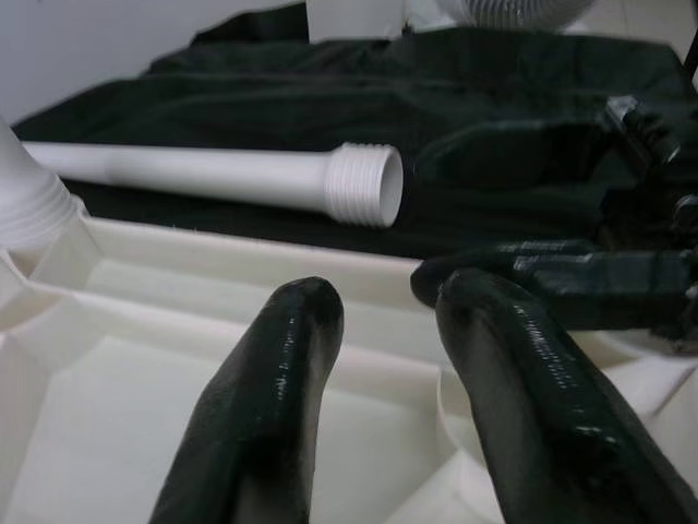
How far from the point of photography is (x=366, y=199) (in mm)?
262

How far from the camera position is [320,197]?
27.4 cm

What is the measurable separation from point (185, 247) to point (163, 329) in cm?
5.6

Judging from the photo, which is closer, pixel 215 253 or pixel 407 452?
pixel 407 452

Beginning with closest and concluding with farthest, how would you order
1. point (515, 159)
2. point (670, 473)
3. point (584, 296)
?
point (670, 473), point (584, 296), point (515, 159)

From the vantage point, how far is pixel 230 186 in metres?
0.299

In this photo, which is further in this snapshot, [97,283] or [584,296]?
[97,283]

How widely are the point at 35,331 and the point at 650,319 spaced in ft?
0.847

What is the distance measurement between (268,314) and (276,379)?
0.017 meters

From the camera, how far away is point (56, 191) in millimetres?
243

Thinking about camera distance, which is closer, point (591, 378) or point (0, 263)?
point (591, 378)

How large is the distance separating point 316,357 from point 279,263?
0.531 ft

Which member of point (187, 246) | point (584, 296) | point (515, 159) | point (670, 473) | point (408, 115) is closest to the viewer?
point (670, 473)

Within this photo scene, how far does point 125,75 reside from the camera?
1.724ft

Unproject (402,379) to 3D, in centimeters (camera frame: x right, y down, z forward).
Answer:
(2.0, 4.7, 17.4)

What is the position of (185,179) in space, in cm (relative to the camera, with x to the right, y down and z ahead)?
(-11.7, -5.7, 31.2)

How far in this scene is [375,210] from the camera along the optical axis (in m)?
0.264

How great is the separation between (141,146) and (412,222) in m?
0.279

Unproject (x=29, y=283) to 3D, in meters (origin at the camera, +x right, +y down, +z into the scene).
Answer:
(-0.167, 0.012, 0.229)

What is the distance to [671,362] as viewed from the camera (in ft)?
0.480

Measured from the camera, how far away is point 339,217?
27.9 centimetres

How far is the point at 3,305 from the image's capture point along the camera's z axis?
22.2 centimetres

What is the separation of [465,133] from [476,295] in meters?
0.123
